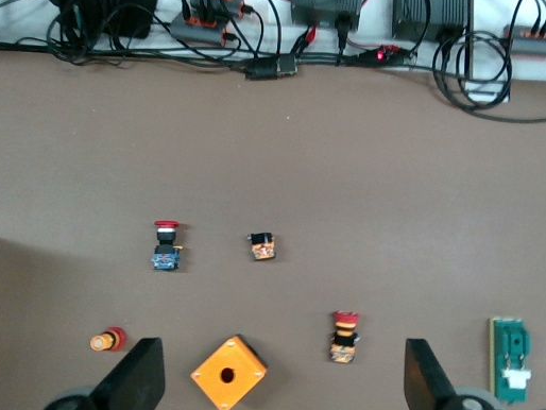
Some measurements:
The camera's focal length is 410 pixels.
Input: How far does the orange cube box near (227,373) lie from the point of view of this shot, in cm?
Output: About 59.3 cm.
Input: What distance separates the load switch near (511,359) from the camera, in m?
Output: 0.613 m, roughly.
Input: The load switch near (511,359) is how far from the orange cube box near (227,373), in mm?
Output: About 421 mm apart.
